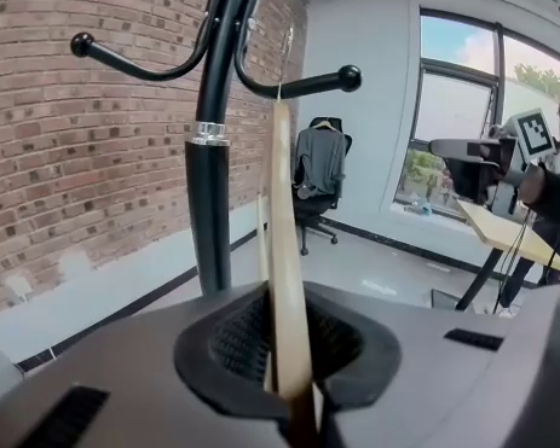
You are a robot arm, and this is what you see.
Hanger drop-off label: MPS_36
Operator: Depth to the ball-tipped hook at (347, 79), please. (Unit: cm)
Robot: Maybe 10.5 cm.
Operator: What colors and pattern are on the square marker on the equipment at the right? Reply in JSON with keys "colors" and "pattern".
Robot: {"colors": ["black", "white"], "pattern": "blocky square fiducial-style marker"}
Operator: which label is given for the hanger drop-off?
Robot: The hanger drop-off label is MPS_36.
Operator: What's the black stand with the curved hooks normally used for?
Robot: It's normally used for hanging up coats, clothes and bags.
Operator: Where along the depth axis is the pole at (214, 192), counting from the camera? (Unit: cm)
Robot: The depth is 19.3 cm.
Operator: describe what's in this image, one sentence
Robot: A wrist or gripper camera view shows a wooden hanger held in front of a black coat stand, with a brick wall, an office chair with a grey garment on it, and a window in the background.
